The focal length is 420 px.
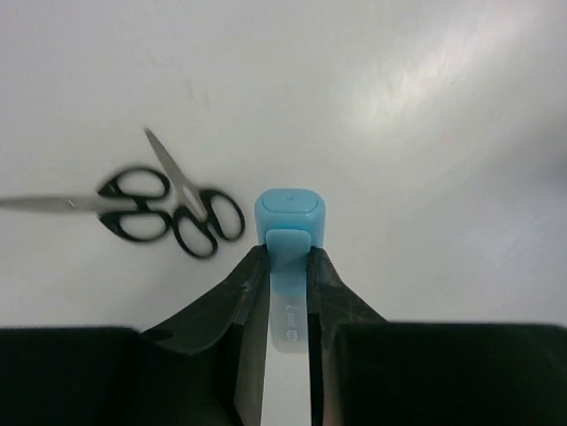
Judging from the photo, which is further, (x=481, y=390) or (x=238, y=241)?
(x=238, y=241)

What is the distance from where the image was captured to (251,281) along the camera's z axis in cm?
10.8

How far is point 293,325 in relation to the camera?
7.70 inches

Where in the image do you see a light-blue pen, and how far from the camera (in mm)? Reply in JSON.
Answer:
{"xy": [289, 217], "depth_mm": 135}

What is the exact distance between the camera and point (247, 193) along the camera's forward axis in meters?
0.35

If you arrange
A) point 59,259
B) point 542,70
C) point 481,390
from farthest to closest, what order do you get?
1. point 59,259
2. point 542,70
3. point 481,390

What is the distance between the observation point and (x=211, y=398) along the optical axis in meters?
0.06

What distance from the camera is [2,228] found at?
36.7 centimetres

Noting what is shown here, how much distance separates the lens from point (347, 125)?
1.089ft

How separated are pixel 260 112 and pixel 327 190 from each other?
0.08m

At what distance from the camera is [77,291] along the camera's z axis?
37.0 centimetres

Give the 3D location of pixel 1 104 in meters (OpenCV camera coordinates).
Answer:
(-0.233, -0.089, 0.351)

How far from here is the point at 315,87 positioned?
0.33 m

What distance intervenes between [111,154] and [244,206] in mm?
118

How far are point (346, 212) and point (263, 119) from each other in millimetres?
101

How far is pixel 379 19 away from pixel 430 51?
0.155 feet

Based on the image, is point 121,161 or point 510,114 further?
point 121,161

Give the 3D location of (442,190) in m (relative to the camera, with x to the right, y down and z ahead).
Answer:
(0.130, -0.019, 0.333)
